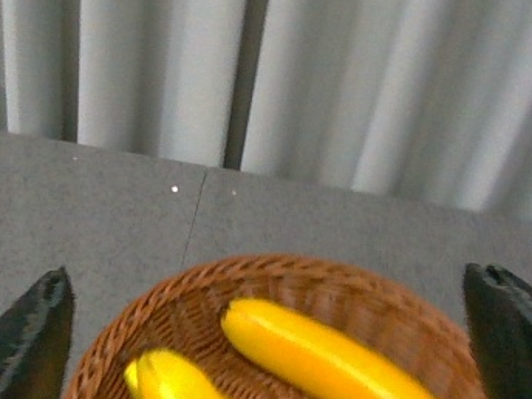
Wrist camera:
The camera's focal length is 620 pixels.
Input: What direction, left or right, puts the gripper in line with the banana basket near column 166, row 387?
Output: For the banana basket near column 166, row 387, it's left.
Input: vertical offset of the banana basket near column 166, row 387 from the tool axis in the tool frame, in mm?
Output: 185 mm down in the wrist view.
